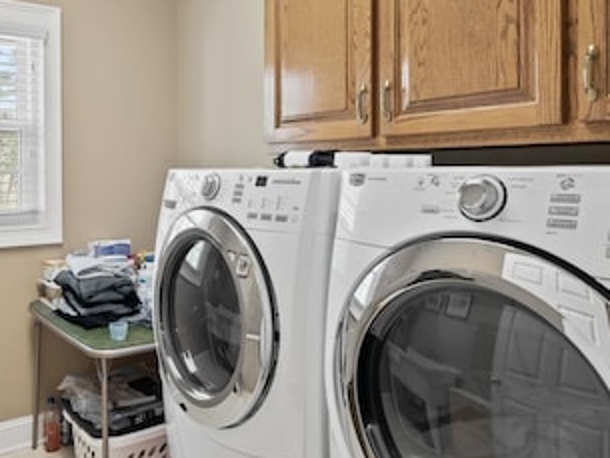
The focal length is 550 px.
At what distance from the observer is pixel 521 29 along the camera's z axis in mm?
1160

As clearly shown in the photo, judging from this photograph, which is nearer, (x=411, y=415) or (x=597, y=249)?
(x=597, y=249)

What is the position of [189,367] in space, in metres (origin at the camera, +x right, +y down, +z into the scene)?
(-0.34, 0.39, 1.58)

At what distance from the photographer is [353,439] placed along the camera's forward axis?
1133 mm

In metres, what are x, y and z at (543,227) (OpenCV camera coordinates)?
(0.32, -0.01, 0.89)

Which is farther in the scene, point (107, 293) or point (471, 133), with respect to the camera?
point (107, 293)

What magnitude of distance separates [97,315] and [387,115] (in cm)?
131

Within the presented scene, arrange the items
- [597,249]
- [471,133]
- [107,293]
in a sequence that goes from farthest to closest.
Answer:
1. [107,293]
2. [471,133]
3. [597,249]

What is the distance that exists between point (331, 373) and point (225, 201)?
0.49 metres

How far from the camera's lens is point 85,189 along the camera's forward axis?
2501 mm

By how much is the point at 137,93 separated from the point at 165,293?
141cm

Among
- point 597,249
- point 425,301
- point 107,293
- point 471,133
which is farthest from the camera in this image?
point 107,293

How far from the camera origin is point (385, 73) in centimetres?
142

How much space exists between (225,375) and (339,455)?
417 millimetres

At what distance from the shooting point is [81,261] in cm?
221

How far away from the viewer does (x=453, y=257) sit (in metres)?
0.96

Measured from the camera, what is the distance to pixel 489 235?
3.07 ft

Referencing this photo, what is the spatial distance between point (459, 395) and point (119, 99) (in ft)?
6.95

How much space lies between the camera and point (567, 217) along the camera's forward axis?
0.87 metres

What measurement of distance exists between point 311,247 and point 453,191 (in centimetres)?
35

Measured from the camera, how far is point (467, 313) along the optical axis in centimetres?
101

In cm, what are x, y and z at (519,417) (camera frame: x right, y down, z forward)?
(32, 29, 101)

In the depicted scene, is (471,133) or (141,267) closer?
(471,133)
